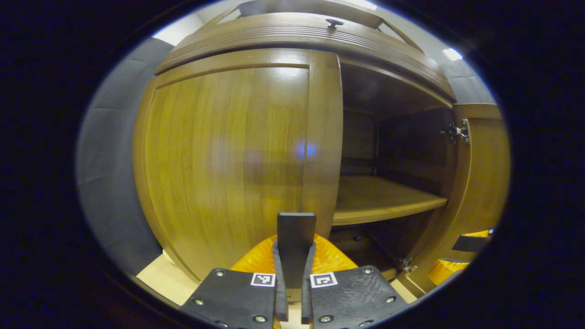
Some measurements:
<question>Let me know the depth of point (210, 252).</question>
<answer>12.2 cm</answer>
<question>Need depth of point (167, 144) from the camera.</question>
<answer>10.5 cm</answer>
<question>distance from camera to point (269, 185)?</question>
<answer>11.6 cm</answer>
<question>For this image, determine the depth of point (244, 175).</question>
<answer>11.4 cm</answer>
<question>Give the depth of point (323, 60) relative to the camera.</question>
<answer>9.1 cm</answer>
